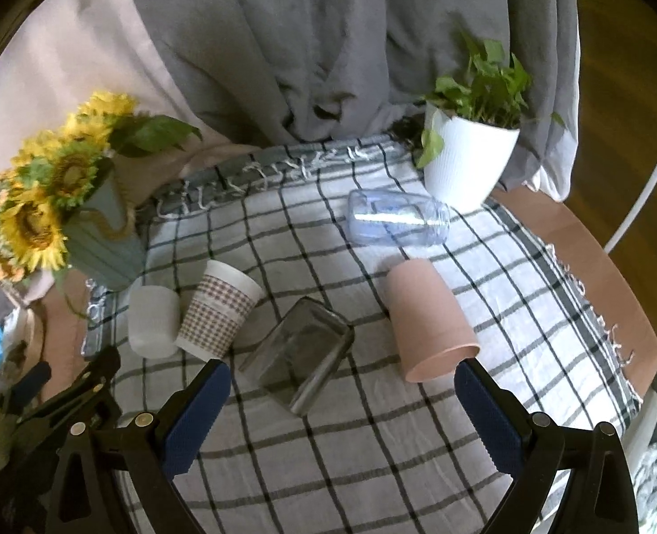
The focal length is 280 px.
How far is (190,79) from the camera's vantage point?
333 mm

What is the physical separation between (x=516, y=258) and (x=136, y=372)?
1.741 feet

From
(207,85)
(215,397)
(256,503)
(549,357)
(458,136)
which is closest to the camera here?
(215,397)

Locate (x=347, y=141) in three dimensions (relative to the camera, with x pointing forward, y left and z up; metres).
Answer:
(0.453, -0.031, 0.223)

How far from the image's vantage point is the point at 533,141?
34.1 cm

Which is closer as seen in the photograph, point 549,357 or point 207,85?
point 549,357

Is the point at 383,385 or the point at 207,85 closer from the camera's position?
the point at 383,385

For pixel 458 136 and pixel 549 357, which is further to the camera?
pixel 458 136

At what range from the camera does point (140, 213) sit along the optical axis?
40.1cm

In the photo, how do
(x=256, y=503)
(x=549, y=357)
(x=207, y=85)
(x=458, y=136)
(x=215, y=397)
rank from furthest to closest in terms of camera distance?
(x=207, y=85)
(x=458, y=136)
(x=549, y=357)
(x=256, y=503)
(x=215, y=397)

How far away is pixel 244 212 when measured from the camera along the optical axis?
0.415m

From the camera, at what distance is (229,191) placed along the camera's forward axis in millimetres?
438

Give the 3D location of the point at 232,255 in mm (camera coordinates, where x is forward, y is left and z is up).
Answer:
(363, 133, 17)

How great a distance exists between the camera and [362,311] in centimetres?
29.9

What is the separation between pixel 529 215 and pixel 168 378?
0.603 metres

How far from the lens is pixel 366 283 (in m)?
0.322

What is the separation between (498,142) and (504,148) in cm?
2.0

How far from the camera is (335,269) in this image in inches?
13.27

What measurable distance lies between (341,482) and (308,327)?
149 millimetres

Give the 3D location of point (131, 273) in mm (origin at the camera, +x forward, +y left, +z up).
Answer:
(344, 305, -6)

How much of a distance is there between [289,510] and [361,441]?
0.325 feet

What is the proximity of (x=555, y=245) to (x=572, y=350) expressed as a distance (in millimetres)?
194

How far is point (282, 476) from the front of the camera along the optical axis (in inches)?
7.74
